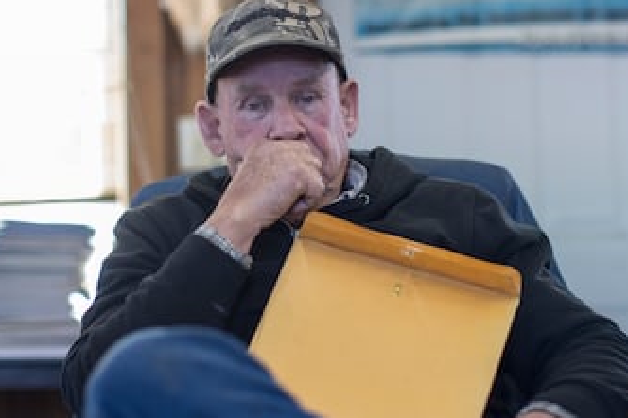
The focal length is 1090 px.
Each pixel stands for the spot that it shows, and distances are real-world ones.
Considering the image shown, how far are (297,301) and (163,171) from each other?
59.3 inches

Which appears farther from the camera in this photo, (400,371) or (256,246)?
(256,246)

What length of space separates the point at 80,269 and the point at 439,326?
95cm

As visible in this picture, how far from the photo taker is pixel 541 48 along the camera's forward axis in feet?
9.29

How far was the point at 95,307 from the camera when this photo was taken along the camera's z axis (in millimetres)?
1430

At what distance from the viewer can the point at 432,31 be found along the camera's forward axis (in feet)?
9.18

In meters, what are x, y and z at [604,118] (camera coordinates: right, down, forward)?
(0.76, -0.24, 2.84)

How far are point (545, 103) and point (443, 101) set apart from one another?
272 mm

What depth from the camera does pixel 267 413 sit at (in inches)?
35.9

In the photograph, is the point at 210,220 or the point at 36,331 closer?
the point at 210,220

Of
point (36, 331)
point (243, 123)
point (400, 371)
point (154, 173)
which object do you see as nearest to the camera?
point (400, 371)

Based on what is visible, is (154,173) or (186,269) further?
(154,173)

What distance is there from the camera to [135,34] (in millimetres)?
2730

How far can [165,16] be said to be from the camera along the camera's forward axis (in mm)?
2732

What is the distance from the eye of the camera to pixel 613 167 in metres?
2.84

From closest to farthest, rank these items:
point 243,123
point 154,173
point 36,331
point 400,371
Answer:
point 400,371 → point 243,123 → point 36,331 → point 154,173

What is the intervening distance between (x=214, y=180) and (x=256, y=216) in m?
0.24

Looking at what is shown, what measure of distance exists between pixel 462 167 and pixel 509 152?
1170mm

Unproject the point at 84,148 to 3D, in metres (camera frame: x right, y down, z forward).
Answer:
(-0.58, -0.15, 2.76)

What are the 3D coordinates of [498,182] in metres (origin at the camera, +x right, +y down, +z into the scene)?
(0.28, -0.04, 1.68)

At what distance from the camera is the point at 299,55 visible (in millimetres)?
1436

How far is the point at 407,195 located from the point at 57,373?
721 mm

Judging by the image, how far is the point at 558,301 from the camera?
1.39 m
